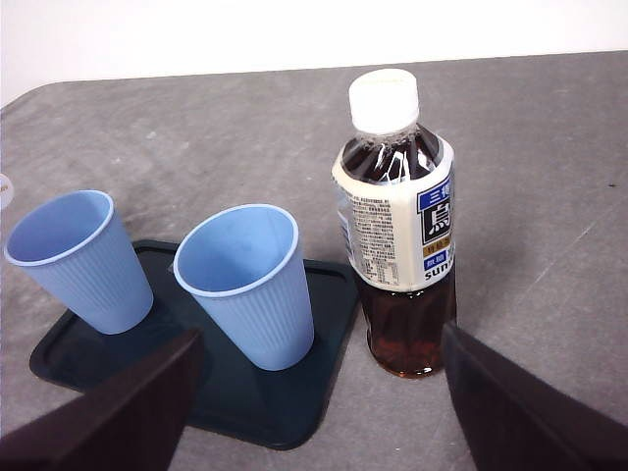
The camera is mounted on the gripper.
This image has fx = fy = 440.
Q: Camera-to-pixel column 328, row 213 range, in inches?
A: 17.9
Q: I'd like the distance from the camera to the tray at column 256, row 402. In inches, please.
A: 12.4
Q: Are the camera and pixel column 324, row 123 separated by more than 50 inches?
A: nope
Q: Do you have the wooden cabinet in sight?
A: nope
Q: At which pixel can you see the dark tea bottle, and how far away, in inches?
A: column 397, row 231, 8.4 inches
